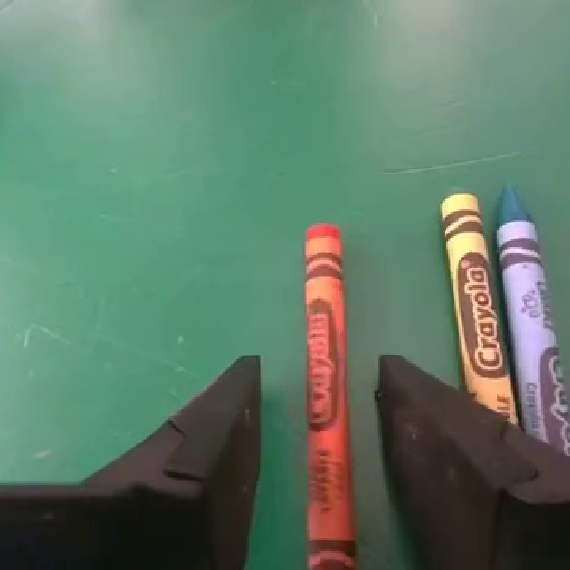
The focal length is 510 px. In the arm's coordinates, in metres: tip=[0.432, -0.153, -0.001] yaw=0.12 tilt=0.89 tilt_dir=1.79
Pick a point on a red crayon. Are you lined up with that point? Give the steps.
Red crayon: pixel (330, 491)
Where the gripper would land if lowered vertically: (321, 379)
Error right in the image ≈ 0.001 m
Error up in the image ≈ -0.023 m
Image right, in the arm's axes = (cos(yaw), sin(yaw)) = (cos(0.12), sin(0.12)) = (0.993, 0.120)
Image up, in the arm's axes = (-sin(yaw), cos(yaw)) = (-0.120, 0.993)
Move = error right × image right + error up × image up = 0.001 × (0.993, 0.120) + (-0.023) × (-0.120, 0.993) = (0.004, -0.023) m
Target = tip + move = (0.432, -0.153) + (0.004, -0.023) = (0.436, -0.176) m
Distance to move = √(0.004² + (-0.023)²) = 0.023 m
Lined up (within 0.02 m)? 0.023 ≥ 0.02, so no
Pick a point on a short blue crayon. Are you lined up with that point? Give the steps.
Short blue crayon: pixel (542, 398)
Where the gripper would land if lowered vertically: (321, 379)
Error right in the image ≈ 0.041 m
Error up in the image ≈ -0.008 m
Image right, in the arm's axes = (cos(yaw), sin(yaw)) = (cos(0.12), sin(0.12)) = (0.993, 0.120)
Image up, in the arm's axes = (-sin(yaw), cos(yaw)) = (-0.120, 0.993)
Move = error right × image right + error up × image up = 0.041 × (0.993, 0.120) + (-0.008) × (-0.120, 0.993) = (0.042, -0.003) m
Target = tip + move = (0.432, -0.153) + (0.042, -0.003) = (0.474, -0.156) m
Distance to move = √(0.042² + (-0.003)²) = 0.042 m
Lined up (within 0.02 m)? 0.042 ≥ 0.02, so no
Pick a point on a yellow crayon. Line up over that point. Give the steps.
Yellow crayon: pixel (482, 347)
Where the gripper would land if lowered vertically: (321, 379)
Error right in the image ≈ 0.032 m
Error up in the image ≈ 0.002 m
Image right, in the arm's axes = (cos(yaw), sin(yaw)) = (cos(0.12), sin(0.12)) = (0.993, 0.120)
Image up, in the arm's axes = (-sin(yaw), cos(yaw)) = (-0.120, 0.993)
Move = error right × image right + error up × image up = 0.032 × (0.993, 0.120) + 0.002 × (-0.120, 0.993) = (0.032, 0.006) m
Target = tip + move = (0.432, -0.153) + (0.032, 0.006) = (0.464, -0.147) m
Distance to move = √(0.032² + 0.006²) = 0.033 m
Lined up before the move (within 0.02 m)? 0.033 ≥ 0.02, so no
